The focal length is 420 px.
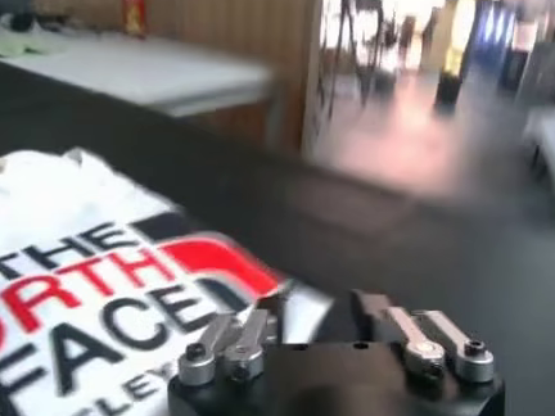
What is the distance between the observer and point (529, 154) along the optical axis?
2141 millimetres

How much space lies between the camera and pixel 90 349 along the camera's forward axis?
20.7 centimetres

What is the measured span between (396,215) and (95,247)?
20.6cm

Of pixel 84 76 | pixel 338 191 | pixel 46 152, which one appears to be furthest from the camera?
pixel 84 76

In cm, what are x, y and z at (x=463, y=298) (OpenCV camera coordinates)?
(10.4, 5.1, 23.2)

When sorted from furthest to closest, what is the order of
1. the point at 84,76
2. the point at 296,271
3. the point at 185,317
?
1. the point at 84,76
2. the point at 296,271
3. the point at 185,317

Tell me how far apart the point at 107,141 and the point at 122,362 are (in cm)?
30.4

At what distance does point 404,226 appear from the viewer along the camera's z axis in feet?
0.95

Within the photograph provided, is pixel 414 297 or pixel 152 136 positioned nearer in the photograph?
pixel 414 297

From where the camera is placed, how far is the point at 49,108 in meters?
0.55

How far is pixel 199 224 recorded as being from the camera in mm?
309

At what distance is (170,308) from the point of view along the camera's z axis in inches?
9.14

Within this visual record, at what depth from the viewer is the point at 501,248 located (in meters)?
0.26

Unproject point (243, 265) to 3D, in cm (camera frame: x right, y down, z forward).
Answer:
(-2.1, 3.5, 26.4)

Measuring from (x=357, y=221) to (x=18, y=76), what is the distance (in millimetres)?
672

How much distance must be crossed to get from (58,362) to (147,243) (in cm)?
9.8

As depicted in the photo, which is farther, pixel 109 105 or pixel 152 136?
pixel 109 105

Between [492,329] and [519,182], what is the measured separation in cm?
198.6

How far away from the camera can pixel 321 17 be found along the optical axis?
0.89m

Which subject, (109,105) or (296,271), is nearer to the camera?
(296,271)

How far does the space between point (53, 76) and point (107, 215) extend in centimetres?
50.9

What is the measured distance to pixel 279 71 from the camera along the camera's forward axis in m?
1.10

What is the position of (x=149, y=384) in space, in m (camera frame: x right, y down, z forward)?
(-0.056, 0.078, 0.190)
